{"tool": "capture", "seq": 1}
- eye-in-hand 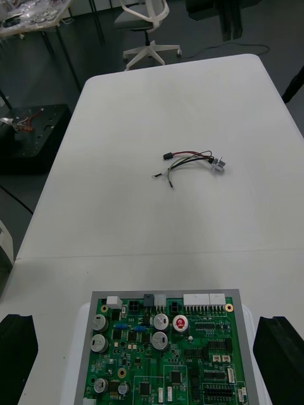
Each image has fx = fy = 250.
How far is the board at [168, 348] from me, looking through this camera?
The board at [168, 348] sits about 28.5 centimeters away.

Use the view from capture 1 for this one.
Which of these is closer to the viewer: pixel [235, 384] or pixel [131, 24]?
Pixel [235, 384] sits closer.

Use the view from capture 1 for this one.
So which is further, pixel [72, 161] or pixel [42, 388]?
It's pixel [72, 161].

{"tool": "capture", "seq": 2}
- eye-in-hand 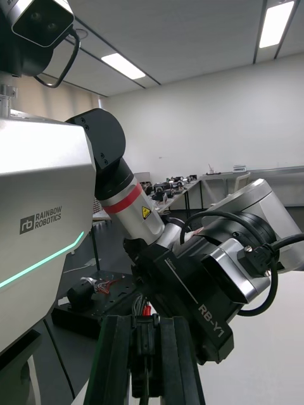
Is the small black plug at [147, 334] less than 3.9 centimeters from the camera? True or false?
False

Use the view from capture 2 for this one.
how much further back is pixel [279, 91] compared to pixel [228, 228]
Something like 396.8 centimeters.

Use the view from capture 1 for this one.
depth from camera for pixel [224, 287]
I'd say 45.9 centimeters.

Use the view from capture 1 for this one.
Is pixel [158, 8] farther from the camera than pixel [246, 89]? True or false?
True

